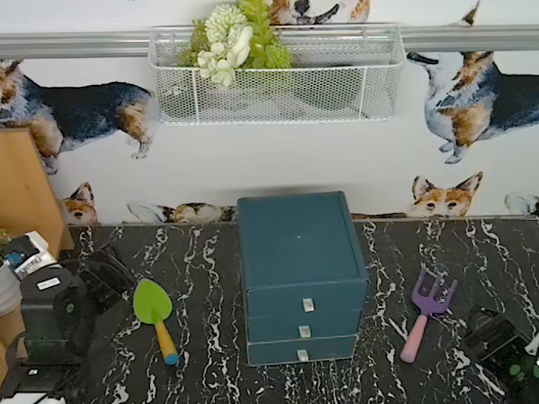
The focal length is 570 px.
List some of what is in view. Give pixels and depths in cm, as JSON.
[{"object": "green trowel yellow handle", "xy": [151, 304], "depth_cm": 110.3}]
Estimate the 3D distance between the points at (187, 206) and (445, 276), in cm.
56.7
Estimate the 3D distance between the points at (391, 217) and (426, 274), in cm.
19.8
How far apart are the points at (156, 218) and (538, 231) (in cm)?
83.6
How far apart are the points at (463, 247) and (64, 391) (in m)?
0.897
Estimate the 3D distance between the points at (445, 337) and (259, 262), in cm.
41.3
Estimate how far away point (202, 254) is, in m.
1.190
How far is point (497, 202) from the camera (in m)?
1.263
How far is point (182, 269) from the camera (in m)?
1.162
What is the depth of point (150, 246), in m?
1.204
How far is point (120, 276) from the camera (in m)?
0.778
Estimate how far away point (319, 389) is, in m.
0.985
